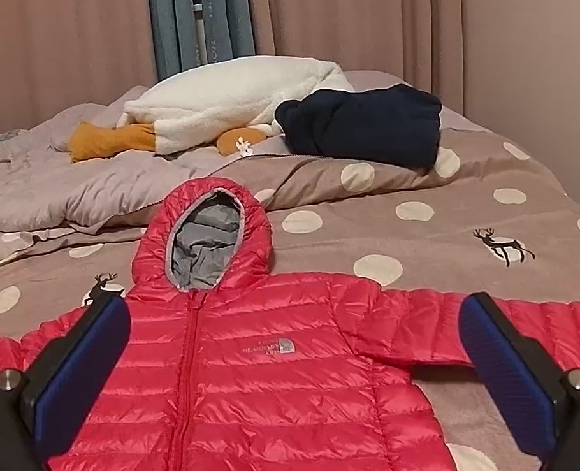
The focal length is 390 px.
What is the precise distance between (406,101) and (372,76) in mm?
558

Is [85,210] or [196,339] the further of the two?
[85,210]

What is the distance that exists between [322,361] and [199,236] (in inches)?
11.06

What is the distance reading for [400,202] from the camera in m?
0.657

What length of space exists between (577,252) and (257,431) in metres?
0.479

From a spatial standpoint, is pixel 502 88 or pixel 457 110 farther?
pixel 457 110

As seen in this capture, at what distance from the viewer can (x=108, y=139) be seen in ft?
2.590

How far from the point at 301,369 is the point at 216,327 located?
0.115 metres

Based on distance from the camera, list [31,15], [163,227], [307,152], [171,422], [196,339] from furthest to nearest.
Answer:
[31,15]
[307,152]
[163,227]
[196,339]
[171,422]

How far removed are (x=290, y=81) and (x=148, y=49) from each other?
688 millimetres

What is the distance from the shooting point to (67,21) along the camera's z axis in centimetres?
111.6

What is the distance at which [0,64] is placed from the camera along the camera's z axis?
1125mm

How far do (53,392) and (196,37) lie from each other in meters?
1.368

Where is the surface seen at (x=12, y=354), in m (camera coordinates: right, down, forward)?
(-0.315, 0.147, 0.357)

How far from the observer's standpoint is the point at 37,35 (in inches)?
43.91

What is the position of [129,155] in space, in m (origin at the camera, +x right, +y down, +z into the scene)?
(-0.326, -0.156, 0.743)

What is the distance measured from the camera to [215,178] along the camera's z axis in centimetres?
59.5

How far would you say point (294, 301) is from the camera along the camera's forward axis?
43.6 centimetres

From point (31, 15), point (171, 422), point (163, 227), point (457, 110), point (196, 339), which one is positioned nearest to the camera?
point (171, 422)

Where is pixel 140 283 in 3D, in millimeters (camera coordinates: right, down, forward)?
(-193, 66, 486)

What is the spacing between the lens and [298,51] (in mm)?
1260

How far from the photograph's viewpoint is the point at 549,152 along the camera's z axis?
39.98 inches

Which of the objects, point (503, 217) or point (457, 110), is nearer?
point (503, 217)
